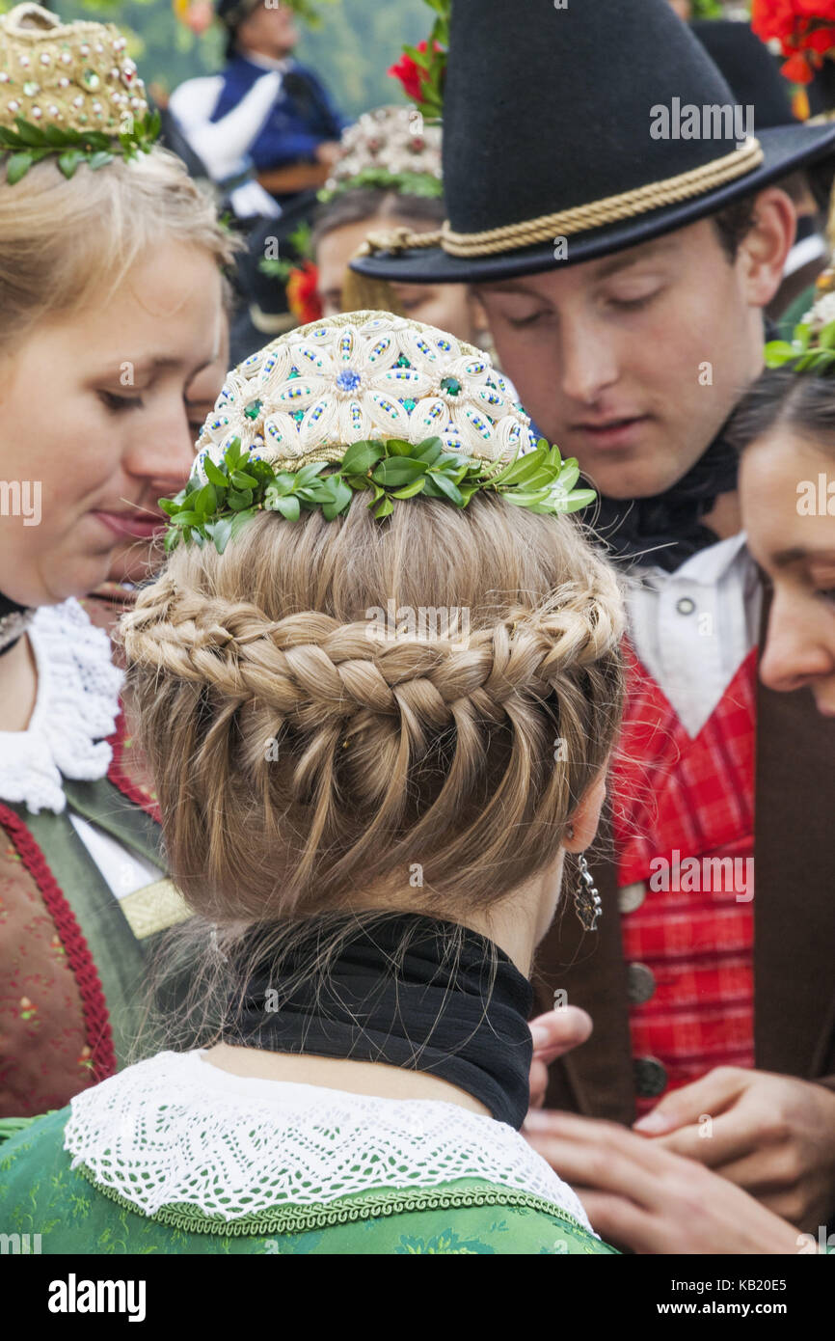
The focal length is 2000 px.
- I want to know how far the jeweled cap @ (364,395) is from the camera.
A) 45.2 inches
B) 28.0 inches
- B
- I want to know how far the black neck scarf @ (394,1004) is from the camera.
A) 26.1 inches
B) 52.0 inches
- A
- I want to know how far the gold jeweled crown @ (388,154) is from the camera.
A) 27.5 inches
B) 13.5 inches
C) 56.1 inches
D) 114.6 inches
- C
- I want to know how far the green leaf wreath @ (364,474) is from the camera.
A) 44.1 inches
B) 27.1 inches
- B
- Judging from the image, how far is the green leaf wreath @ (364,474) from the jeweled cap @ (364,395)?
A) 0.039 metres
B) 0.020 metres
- A
